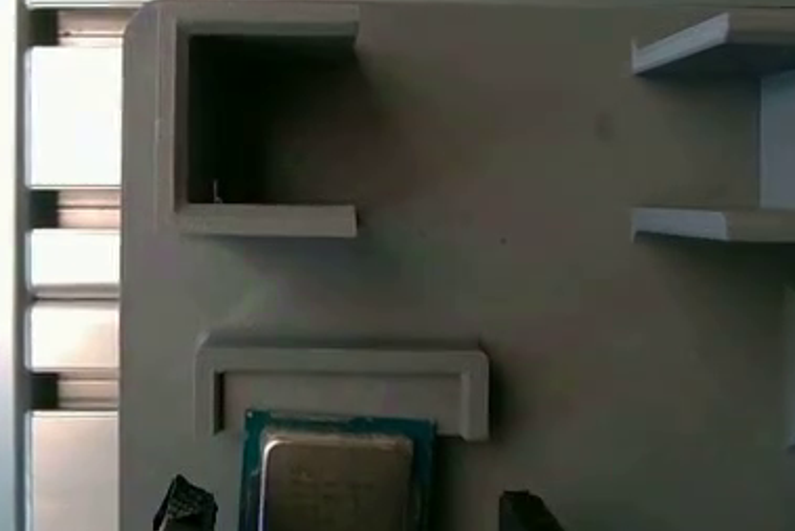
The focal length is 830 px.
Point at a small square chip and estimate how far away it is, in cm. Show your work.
Pixel: (336, 483)
Edge pixels: (242, 501), (424, 511)
Apparent size = √((424 − 242)² + (511 − 501)²) = 182 px
Physical size ≈ 3.6 cm
Distance = focal length × physical size ÷ apparent size = 830 × 3.6 ÷ 182 = 16.4 cm
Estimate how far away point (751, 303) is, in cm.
17.6
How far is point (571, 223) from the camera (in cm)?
17.6
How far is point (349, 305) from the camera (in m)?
0.18
